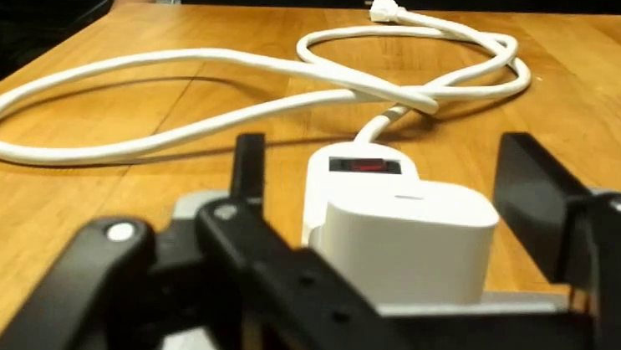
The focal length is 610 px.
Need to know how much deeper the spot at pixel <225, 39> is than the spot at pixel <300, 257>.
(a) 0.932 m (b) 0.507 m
b
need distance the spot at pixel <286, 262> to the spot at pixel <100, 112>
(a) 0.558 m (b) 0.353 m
b
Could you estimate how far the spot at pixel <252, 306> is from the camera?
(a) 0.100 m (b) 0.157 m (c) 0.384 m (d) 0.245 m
a
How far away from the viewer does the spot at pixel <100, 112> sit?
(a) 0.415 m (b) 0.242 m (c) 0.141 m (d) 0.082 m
a
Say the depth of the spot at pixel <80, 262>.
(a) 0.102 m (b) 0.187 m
a
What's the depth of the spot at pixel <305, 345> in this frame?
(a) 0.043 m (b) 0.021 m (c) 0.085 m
c
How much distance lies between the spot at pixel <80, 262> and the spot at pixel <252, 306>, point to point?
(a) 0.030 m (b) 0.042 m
a
